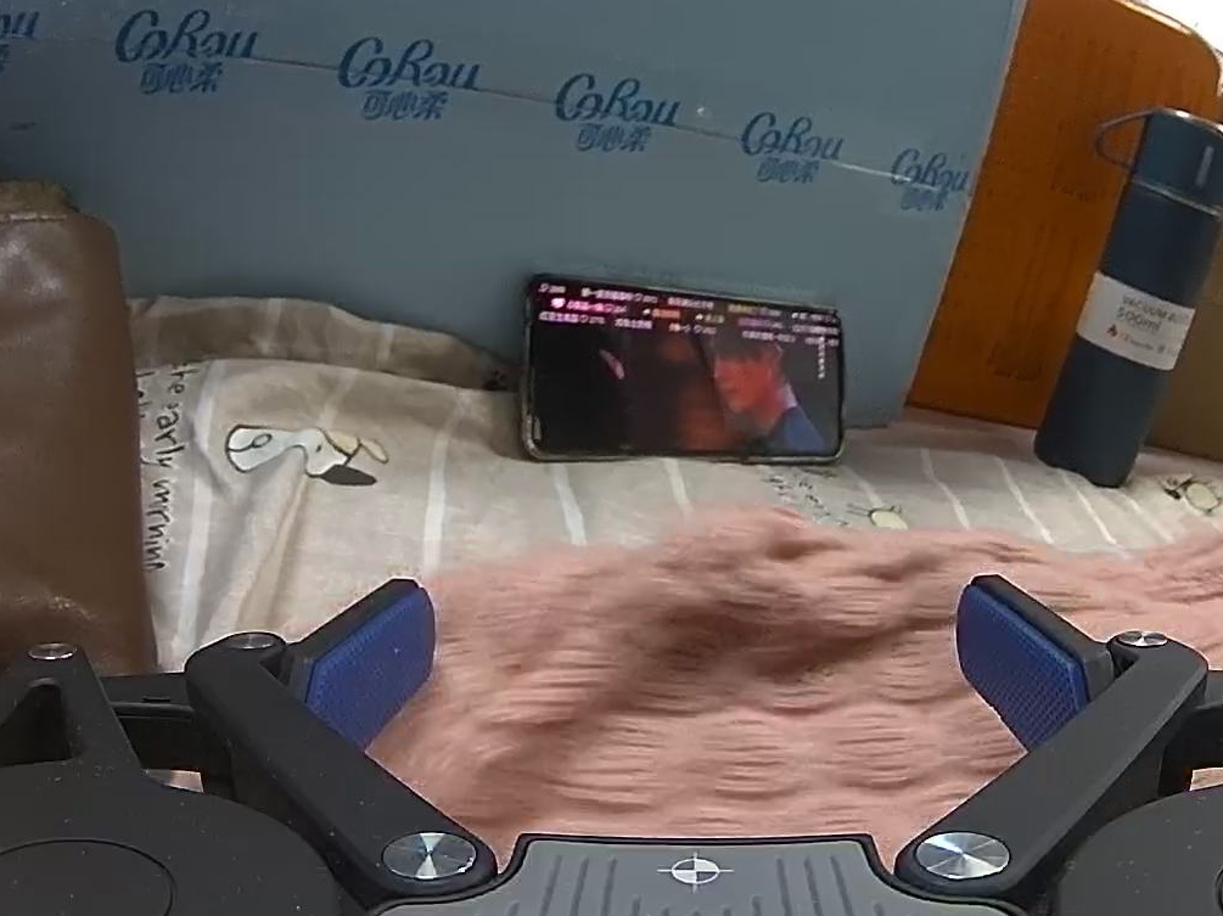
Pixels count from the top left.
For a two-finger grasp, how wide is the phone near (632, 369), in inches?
Roughly 2.8 inches
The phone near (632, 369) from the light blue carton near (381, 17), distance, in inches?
Roughly 6.9 inches
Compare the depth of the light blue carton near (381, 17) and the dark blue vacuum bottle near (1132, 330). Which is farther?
The dark blue vacuum bottle
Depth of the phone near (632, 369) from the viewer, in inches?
Roughly 14.9 inches
